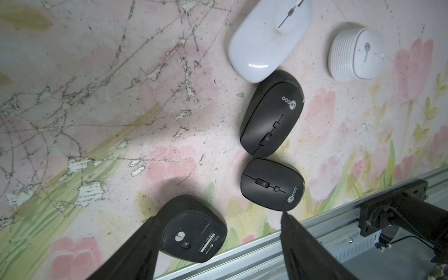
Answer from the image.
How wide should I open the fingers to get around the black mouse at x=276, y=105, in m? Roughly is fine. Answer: 0.06m
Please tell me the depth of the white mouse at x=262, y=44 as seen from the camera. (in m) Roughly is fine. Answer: 0.16m
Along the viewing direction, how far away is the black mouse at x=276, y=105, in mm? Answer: 169mm
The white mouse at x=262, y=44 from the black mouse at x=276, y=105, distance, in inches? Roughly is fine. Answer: 2in
